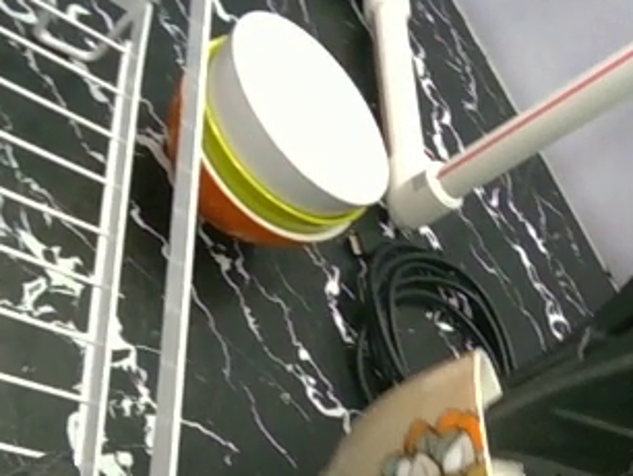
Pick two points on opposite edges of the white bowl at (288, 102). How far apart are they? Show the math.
Actual size ≈ 10.3 cm
Opposite edges: (228, 39), (369, 206)
Apparent size = √((369 − 228)² + (206 − 39)²) = 219 px
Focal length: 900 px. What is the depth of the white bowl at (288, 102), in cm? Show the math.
Depth = focal length × actual size ÷ apparent size = 900 × 10.3 ÷ 219 = 42.3 cm
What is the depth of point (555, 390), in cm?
32.9
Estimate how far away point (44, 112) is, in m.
0.440
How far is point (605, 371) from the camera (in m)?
0.324
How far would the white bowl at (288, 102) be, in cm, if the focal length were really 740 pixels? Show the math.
Depth = focal length × actual size ÷ apparent size = 740 × 10.3 ÷ 219 = 34.8 cm
